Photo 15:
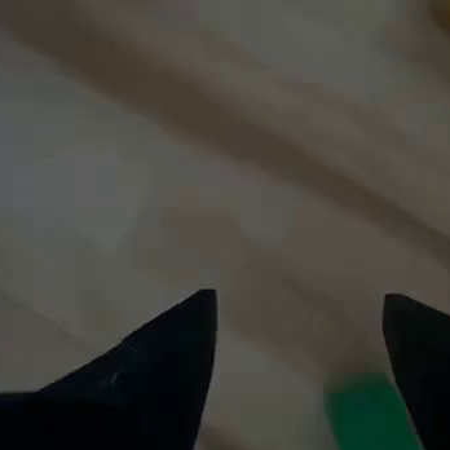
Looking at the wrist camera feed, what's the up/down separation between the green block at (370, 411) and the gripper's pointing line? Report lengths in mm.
Down: 70 millimetres.
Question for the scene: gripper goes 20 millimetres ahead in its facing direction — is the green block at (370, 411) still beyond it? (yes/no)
Yes.
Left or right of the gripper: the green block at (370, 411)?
Right.
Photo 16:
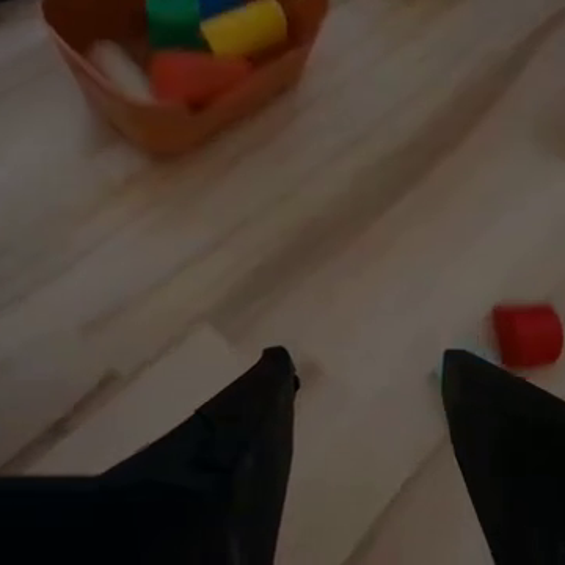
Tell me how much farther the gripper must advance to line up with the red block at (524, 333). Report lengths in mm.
167 millimetres.
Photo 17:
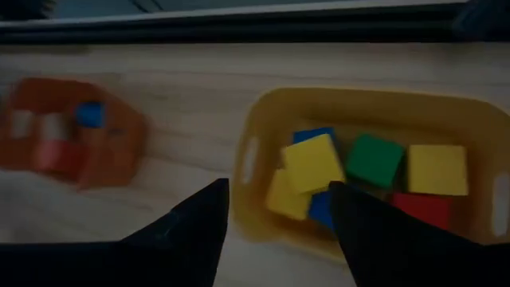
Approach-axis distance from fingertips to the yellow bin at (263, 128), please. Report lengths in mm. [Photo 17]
90 millimetres.
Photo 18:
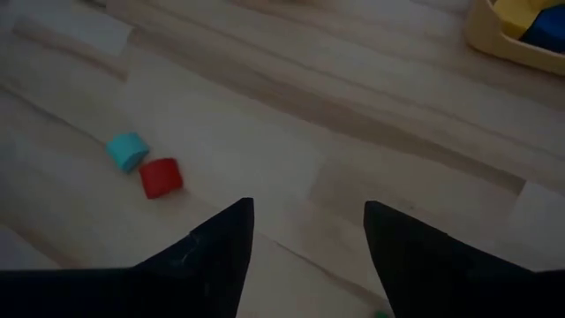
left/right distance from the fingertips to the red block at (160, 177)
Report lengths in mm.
Left: 130 millimetres.
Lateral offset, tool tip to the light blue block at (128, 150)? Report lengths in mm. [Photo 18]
Left: 170 millimetres.
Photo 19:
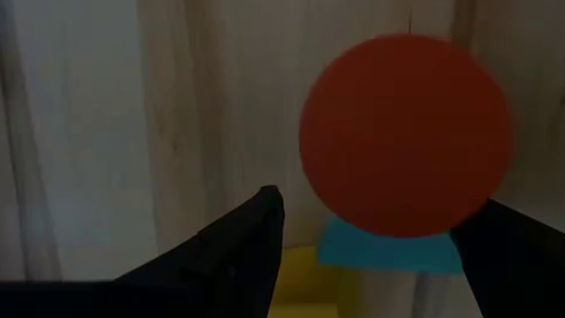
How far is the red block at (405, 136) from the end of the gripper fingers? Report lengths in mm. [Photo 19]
60 millimetres.
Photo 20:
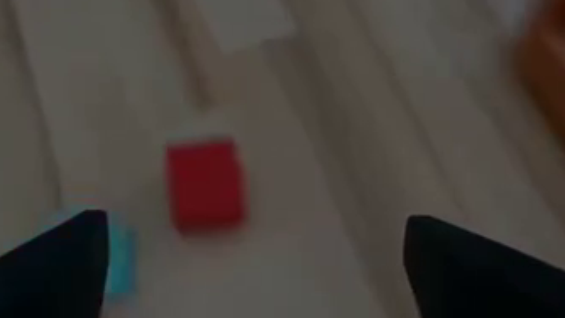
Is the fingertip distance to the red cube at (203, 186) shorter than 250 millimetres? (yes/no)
Yes.
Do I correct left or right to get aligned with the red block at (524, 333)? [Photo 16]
Right.
